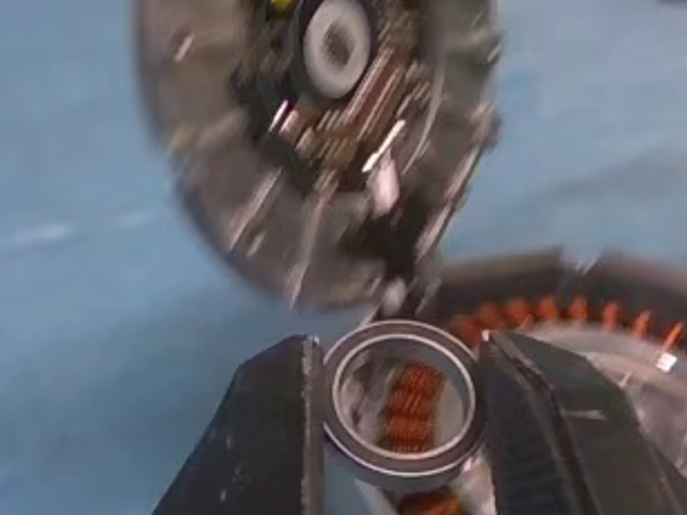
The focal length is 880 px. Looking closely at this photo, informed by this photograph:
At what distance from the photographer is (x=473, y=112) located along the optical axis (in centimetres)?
17.9

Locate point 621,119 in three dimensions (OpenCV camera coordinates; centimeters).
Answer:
(9.6, -4.8, 31.2)

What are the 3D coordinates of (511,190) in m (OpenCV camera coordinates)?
(0.050, -0.020, 0.266)

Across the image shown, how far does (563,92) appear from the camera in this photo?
0.324 metres

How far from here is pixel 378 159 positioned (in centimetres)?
16.2

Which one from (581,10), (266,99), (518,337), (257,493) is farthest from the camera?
(581,10)

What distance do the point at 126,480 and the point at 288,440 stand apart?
101mm

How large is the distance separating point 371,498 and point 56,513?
65 millimetres

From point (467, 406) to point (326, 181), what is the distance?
0.194ft

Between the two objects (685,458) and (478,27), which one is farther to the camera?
(478,27)

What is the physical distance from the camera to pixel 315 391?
8.5 centimetres

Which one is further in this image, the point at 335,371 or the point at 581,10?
the point at 581,10

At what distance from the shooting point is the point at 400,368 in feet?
0.510

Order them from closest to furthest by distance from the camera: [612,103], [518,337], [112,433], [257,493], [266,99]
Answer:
[257,493] → [518,337] → [266,99] → [112,433] → [612,103]

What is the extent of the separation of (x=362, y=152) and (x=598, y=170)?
0.145 metres

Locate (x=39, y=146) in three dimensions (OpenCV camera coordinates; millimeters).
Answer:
(-91, -33, 259)

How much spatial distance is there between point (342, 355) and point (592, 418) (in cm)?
3.5

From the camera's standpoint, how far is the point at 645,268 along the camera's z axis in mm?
178

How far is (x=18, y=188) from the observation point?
0.241 meters

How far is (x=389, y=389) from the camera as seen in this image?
0.153 m

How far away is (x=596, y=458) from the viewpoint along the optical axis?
74 millimetres

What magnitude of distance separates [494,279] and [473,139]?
29mm
